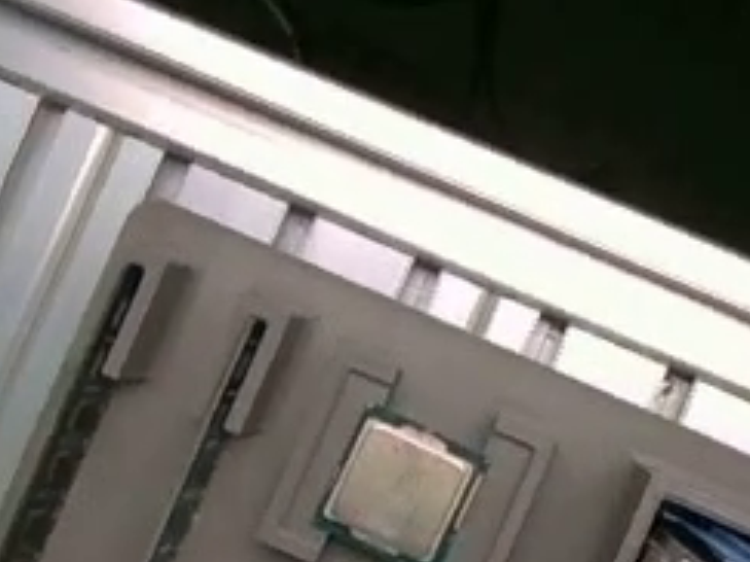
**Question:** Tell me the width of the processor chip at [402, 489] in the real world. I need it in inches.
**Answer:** 1.4 in

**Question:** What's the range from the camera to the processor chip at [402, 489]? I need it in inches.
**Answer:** 13.1 in

